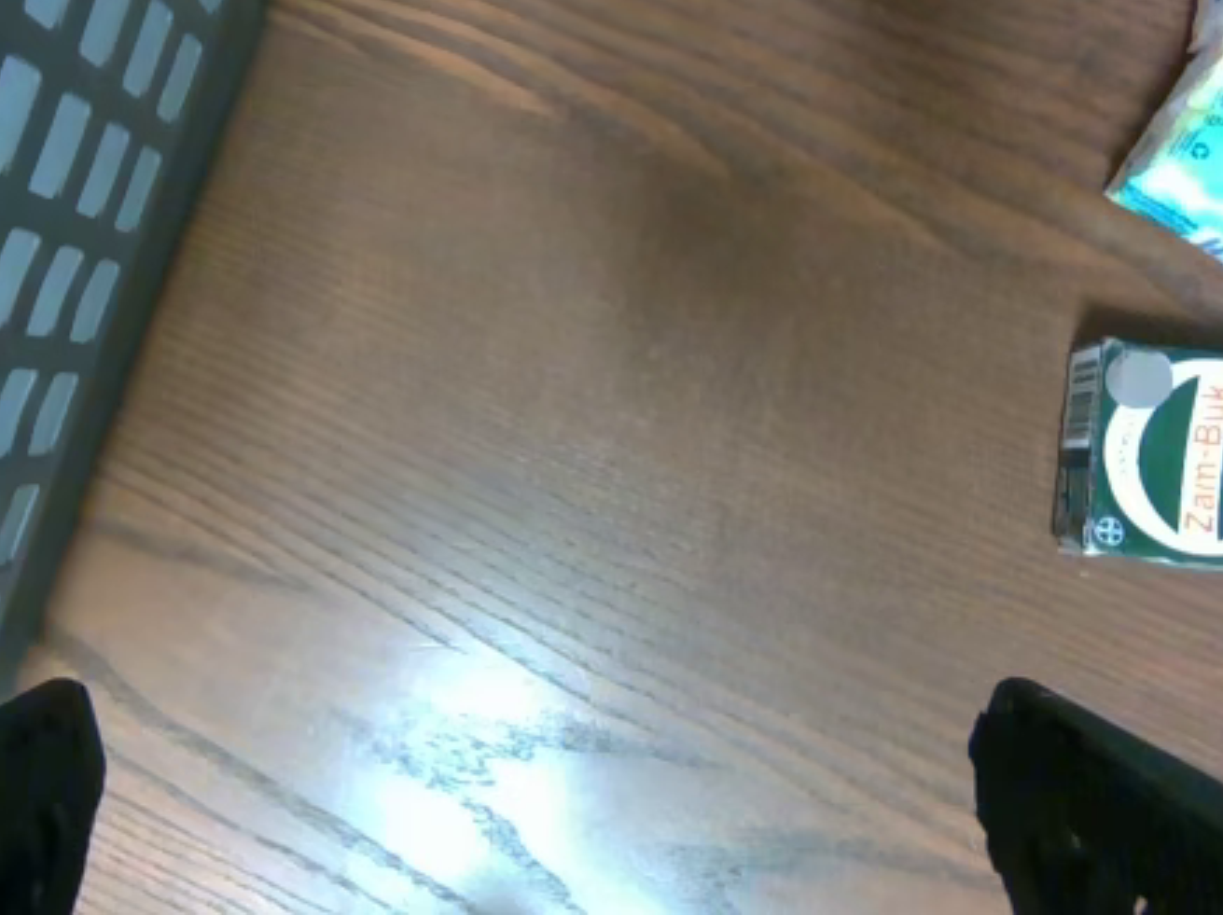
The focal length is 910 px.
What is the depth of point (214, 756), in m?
0.31
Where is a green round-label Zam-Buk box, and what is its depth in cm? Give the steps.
Location: (1196, 426)
Edges: (1183, 564), (1208, 353)
Size in the image = √((1208 − 1183)² + (564 − 353)²) = 212 px
Real size ≈ 6.1 cm
Depth = focal length × real size / size in the image = 910 × 6.1 / 212 = 26.2 cm
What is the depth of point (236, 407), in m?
0.32
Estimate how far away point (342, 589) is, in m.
0.31
